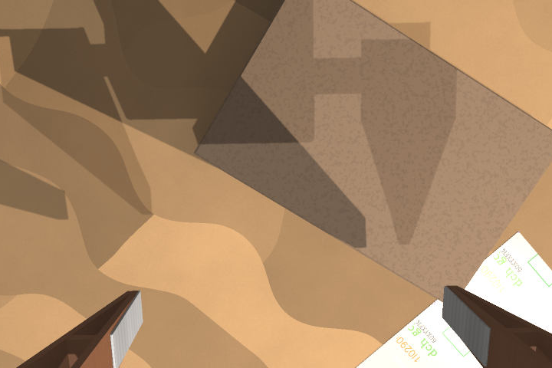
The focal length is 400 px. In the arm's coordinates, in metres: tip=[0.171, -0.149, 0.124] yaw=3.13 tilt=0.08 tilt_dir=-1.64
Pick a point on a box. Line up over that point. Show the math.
Box: pixel (378, 142)
Where the gripper would land: (282, 257)
Gap right in the image ≈ 0.036 m
Gap up in the image ≈ 0.051 m
Image right, in the arm's axes = (cos(yaw), sin(yaw)) = (cos(3.13), sin(3.13)) = (-1.000, 0.012)
Image up, in the arm's axes = (-sin(yaw), cos(yaw)) = (-0.012, -1.000)
Move = gap right × image right + gap up × image up = 0.036 × (-1.000, 0.012) + 0.051 × (-0.012, -1.000) = (-0.037, -0.051) m
Target = tip + move = (0.171, -0.149) + (-0.037, -0.051) = (0.134, -0.200) m
Length of the move = √((-0.037)² + (-0.051)²) = 0.063 m
Lined up to begin with (within 0.02 m)? 0.063 ≥ 0.02, so no
